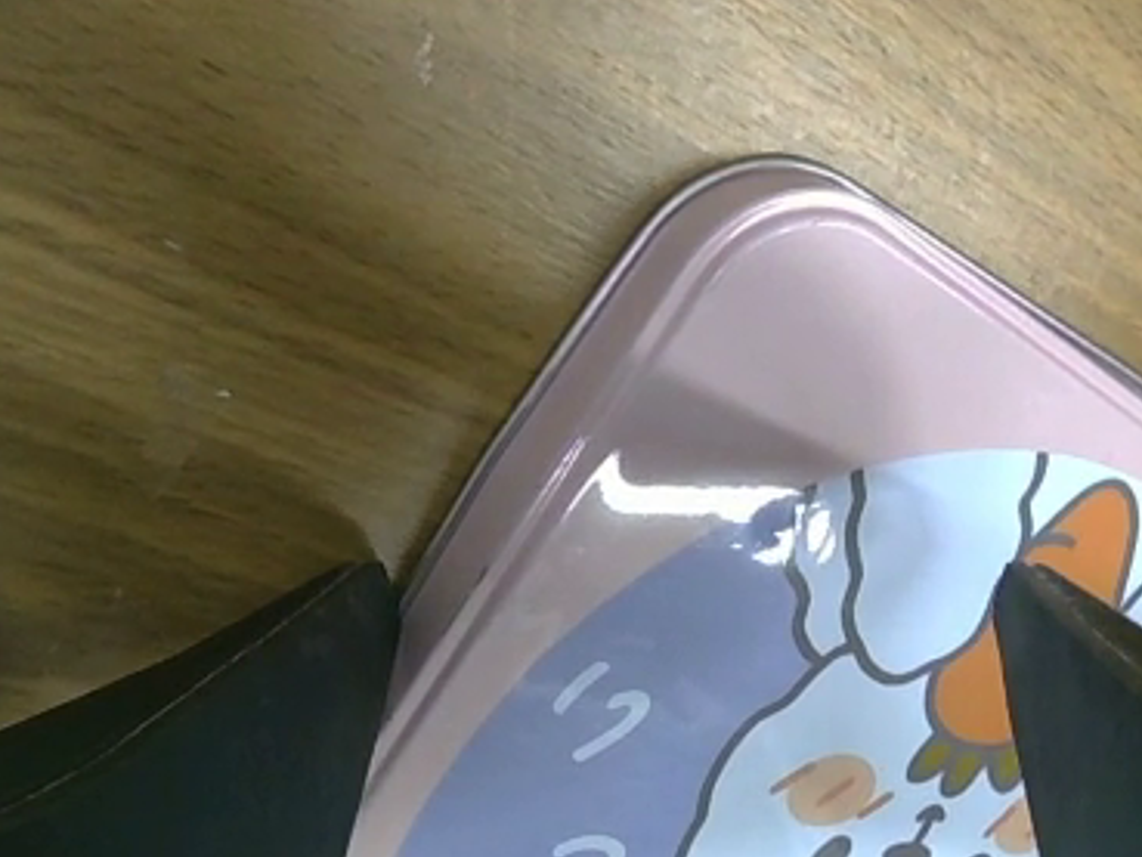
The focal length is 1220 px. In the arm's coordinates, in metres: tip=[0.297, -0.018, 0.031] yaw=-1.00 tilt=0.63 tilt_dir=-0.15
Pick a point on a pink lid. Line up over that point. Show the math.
Pink lid: at (765, 366)
Where the gripper would land: (663, 559)
Offset right in the picture ≈ 0.014 m
Offset up in the picture ≈ 0.024 m
Picture right, in the arm's axes = (cos(yaw), sin(yaw)) = (cos(-1.00), sin(-1.00)) = (0.540, -0.841)
Picture up, in the arm's axes = (-sin(yaw), cos(yaw)) = (0.841, 0.540)
Move = offset right × picture right + offset up × picture up = 0.014 × (0.540, -0.841) + 0.024 × (0.841, 0.540) = (0.028, 0.001) m
Target = tip + move = (0.297, -0.018) + (0.028, 0.001) = (0.325, -0.017) m
Distance to move = √(0.028² + 0.001²) = 0.028 m
Lined up to begin with (within 0.02 m)? 0.028 ≥ 0.02, so no
